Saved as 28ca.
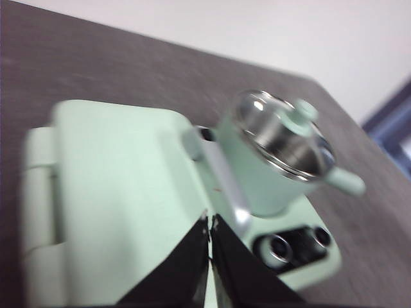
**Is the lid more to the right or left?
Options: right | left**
right

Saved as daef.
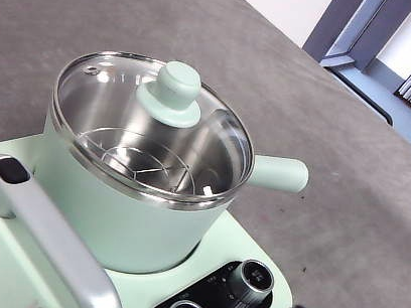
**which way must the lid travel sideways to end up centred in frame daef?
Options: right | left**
right

